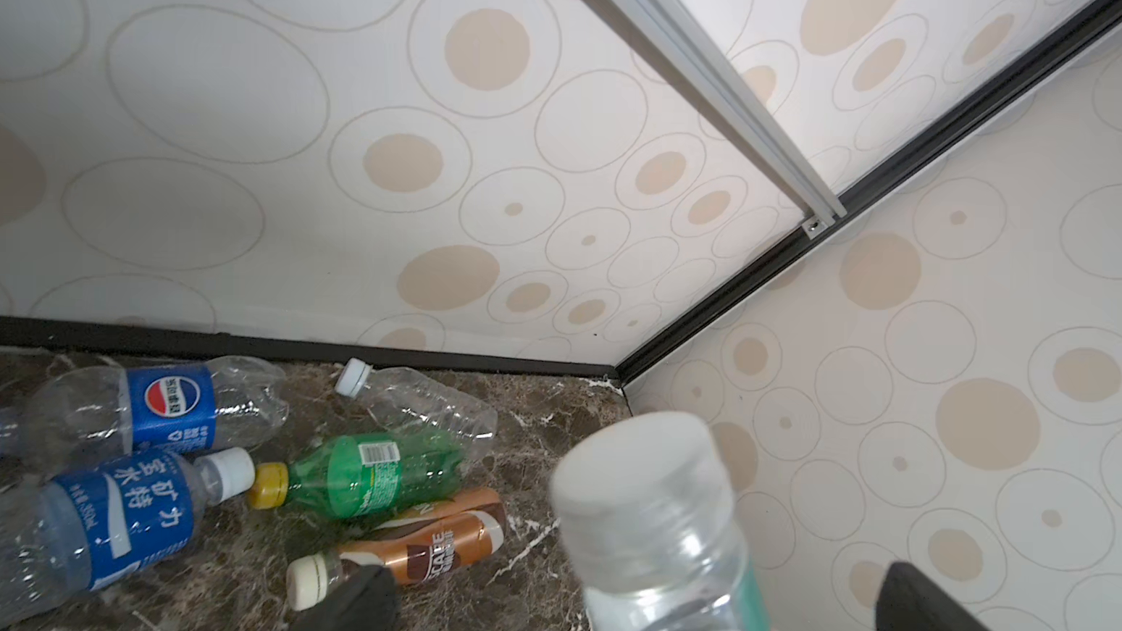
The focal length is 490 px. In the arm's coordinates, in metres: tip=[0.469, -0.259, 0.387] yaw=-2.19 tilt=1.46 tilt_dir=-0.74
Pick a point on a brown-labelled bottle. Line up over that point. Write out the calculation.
Brown-labelled bottle: pixel (426, 542)
Going straight down, the gripper lands at: (629, 597)
Offset right in the picture ≈ 0.087 m (as if seen from straight overhead; perspective puts the point's pixel left of the landing spot)
Offset up in the picture ≈ 0.176 m
Picture right, in the arm's axes = (cos(yaw), sin(yaw)) = (cos(-2.19), sin(-2.19)) = (-0.580, -0.814)
Picture up, in the arm's axes = (-sin(yaw), cos(yaw)) = (0.814, -0.580)
Move = offset right * picture right + offset up * picture up = 0.087 * (-0.580, -0.814) + 0.176 * (0.814, -0.580) = (0.093, -0.173) m
Target = tip + move = (0.469, -0.259) + (0.093, -0.173) = (0.562, -0.432) m
Distance to move = sqrt(0.093^2 + (-0.173)^2) = 0.196 m
Lined up before moving (within 0.02 m)? 0.196 >= 0.02, so no
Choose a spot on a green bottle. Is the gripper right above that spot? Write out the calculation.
Green bottle: pixel (373, 476)
Going straight down, the gripper lands at: (629, 597)
Offset right in the picture ≈ 0.026 m (as if seen from straight overhead; perspective puts the point's pixel left of the landing spot)
Offset up in the picture ≈ 0.203 m
Picture right, in the arm's axes = (cos(yaw), sin(yaw)) = (cos(-2.19), sin(-2.19)) = (-0.580, -0.814)
Picture up, in the arm's axes = (-sin(yaw), cos(yaw)) = (0.814, -0.580)
Move = offset right * picture right + offset up * picture up = 0.026 * (-0.580, -0.814) + 0.203 * (0.814, -0.580) = (0.150, -0.139) m
Target = tip + move = (0.469, -0.259) + (0.150, -0.139) = (0.619, -0.398) m
Distance to move = sqrt(0.150^2 + (-0.139)^2) = 0.205 m
Lined up (within 0.02 m)? 0.205 >= 0.02, so no
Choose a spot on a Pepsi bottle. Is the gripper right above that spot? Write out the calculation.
Pepsi bottle: pixel (161, 400)
Going straight down, the gripper lands at: (629, 597)
Offset right in the picture ≈ -0.115 m
Offset up in the picture ≈ 0.185 m
Picture right, in the arm's axes = (cos(yaw), sin(yaw)) = (cos(-2.19), sin(-2.19)) = (-0.580, -0.814)
Picture up, in the arm's axes = (-sin(yaw), cos(yaw)) = (0.814, -0.580)
Move = offset right * picture right + offset up * picture up = -0.115 * (-0.580, -0.814) + 0.185 * (0.814, -0.580) = (0.217, -0.014) m
Target = tip + move = (0.469, -0.259) + (0.217, -0.014) = (0.686, -0.273) m
Distance to move = sqrt(0.217^2 + (-0.014)^2) = 0.217 m
Lined up (within 0.02 m)? 0.217 >= 0.02, so no
